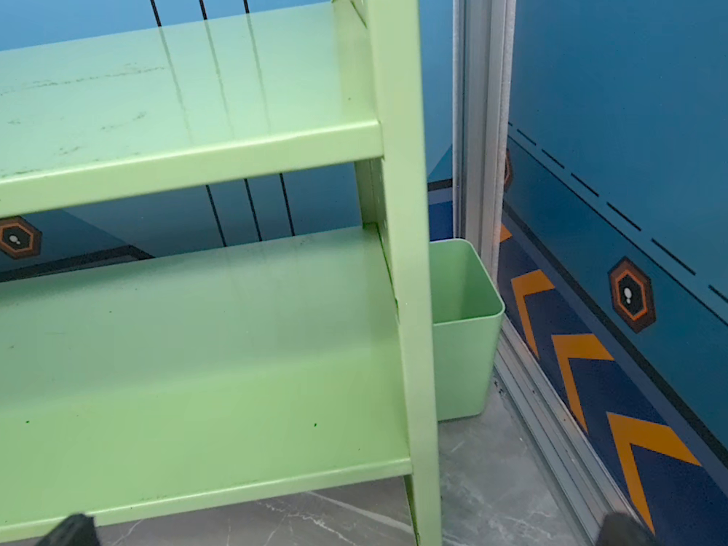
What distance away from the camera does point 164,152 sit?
135mm

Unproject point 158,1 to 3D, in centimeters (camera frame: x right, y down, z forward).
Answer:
(-16.7, -20.5, 38.6)

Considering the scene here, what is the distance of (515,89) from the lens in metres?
0.429

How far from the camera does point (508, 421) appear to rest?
0.387m

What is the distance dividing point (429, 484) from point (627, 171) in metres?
0.216

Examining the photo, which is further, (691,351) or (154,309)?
(154,309)

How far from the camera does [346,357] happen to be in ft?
0.911

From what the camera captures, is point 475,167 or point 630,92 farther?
point 475,167

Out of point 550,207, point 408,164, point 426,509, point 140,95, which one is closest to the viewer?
point 408,164

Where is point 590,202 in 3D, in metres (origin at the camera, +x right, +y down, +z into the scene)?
(0.162, -0.048, 0.355)

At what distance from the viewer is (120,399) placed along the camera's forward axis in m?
0.271

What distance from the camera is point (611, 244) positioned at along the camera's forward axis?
0.338m

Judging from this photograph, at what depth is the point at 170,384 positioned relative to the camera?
27.5 centimetres

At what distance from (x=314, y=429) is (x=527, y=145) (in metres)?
0.305

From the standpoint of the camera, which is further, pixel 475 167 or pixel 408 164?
pixel 475 167

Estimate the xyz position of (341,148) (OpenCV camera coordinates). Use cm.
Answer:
(-0.7, -3.4, 13.9)

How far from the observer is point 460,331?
326 mm

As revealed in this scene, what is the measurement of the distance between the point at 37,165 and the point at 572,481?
37.2cm

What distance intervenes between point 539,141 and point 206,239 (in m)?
0.335

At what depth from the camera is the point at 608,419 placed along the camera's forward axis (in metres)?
0.387

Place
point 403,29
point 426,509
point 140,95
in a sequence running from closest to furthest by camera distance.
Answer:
point 403,29 < point 140,95 < point 426,509

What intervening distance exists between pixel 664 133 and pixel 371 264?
18.8 centimetres

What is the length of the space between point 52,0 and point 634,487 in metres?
0.560
